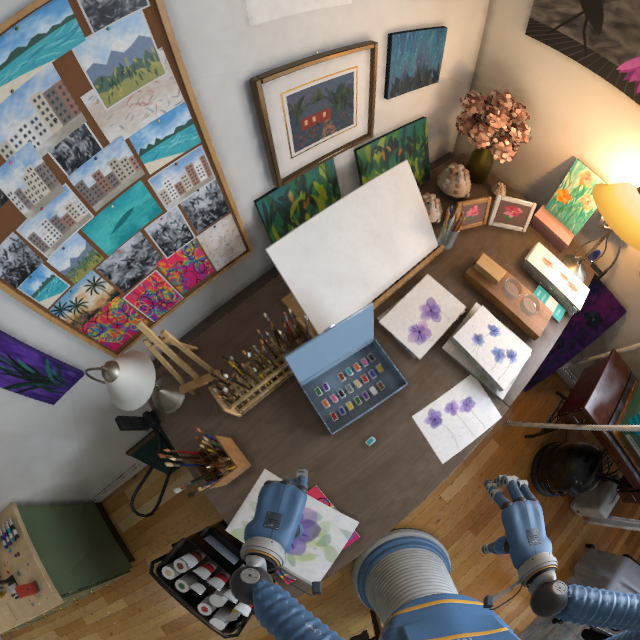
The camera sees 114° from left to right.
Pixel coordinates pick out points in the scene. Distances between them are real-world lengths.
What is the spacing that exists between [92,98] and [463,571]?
2701mm

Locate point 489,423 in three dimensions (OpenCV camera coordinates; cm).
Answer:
(59.8, 36.5, 99.2)

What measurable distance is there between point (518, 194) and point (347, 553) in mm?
1813

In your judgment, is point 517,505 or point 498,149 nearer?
point 517,505

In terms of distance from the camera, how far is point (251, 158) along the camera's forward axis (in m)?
0.845

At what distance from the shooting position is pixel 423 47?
82.7 centimetres

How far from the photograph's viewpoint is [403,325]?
113.7cm

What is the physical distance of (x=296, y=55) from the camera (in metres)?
0.648

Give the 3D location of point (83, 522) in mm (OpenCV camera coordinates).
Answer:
(-1574, 1347, 1437)

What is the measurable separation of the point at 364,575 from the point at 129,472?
1651 millimetres

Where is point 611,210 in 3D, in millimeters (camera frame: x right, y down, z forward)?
(1071, -402, 793)

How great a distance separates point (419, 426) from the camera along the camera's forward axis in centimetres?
101.2

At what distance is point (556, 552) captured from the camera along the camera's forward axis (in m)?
1.430

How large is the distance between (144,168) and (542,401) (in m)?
2.569

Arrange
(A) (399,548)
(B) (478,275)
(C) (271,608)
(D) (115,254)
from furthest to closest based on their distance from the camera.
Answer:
(A) (399,548)
(B) (478,275)
(D) (115,254)
(C) (271,608)

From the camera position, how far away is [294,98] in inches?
29.29

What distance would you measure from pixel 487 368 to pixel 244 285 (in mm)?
991

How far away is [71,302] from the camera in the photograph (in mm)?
718

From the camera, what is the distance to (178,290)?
1023 mm

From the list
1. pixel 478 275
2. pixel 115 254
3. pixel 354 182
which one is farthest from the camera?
pixel 354 182

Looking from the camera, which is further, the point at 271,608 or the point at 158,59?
the point at 158,59

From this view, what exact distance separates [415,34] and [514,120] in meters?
0.574

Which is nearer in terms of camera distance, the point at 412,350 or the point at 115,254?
the point at 115,254
